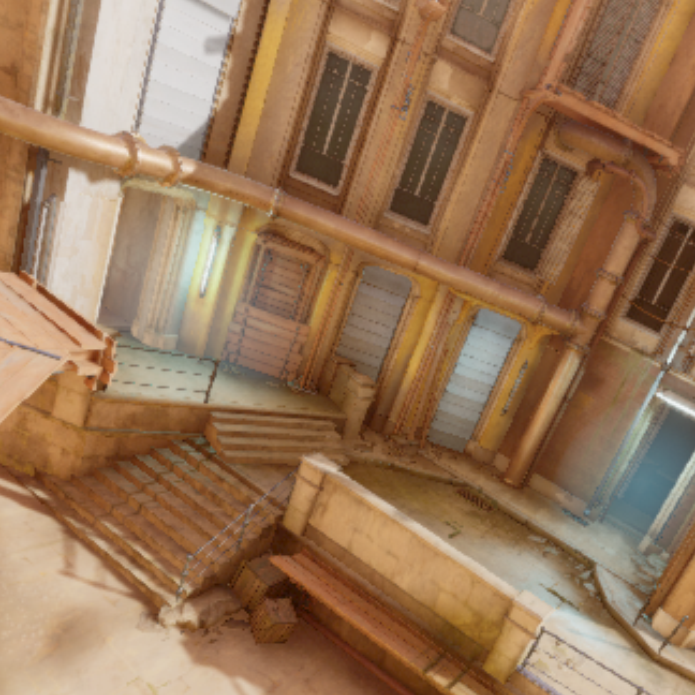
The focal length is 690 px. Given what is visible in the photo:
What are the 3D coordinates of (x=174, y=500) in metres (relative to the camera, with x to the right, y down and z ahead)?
(-3.22, 3.03, 13.70)

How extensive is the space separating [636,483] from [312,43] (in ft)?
54.4

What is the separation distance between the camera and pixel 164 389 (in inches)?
592

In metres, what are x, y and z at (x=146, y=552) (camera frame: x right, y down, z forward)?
(-3.54, 3.77, 12.80)

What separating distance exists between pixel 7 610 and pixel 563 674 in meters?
8.98

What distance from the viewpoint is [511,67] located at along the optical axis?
15899 mm

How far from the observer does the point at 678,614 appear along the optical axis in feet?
40.9

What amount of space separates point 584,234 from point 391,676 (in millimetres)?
11396

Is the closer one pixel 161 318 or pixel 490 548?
pixel 490 548

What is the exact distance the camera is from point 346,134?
55.0 feet

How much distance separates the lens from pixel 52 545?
41.9ft

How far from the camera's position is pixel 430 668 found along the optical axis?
35.2ft

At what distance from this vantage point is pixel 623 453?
1641 centimetres

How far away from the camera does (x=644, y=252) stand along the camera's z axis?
15.8m

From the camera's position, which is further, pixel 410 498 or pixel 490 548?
pixel 410 498

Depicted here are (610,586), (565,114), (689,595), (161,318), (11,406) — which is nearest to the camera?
(11,406)

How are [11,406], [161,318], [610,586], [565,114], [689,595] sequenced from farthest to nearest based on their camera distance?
[161,318] > [565,114] > [610,586] > [689,595] > [11,406]

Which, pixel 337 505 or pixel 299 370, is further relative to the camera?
pixel 299 370

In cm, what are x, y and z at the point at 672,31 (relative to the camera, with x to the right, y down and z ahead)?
(726, -689, 1565)

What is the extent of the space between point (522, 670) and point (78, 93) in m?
12.2

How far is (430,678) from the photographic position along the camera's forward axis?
1054 centimetres

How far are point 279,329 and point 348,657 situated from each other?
8137 mm

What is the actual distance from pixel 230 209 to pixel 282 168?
4.75 feet
